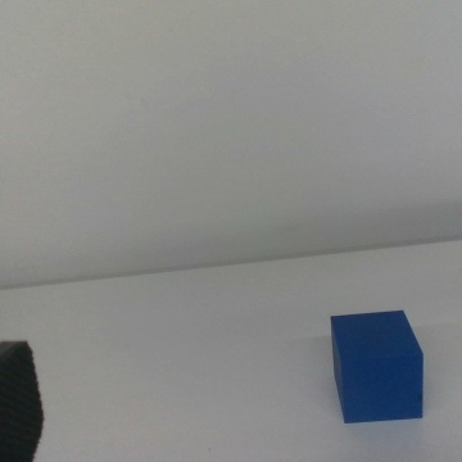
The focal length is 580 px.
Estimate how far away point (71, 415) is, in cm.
41.2
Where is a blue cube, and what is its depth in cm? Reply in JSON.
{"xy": [377, 366], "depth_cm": 35.3}
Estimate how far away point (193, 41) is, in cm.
55.3
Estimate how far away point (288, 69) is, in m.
0.57
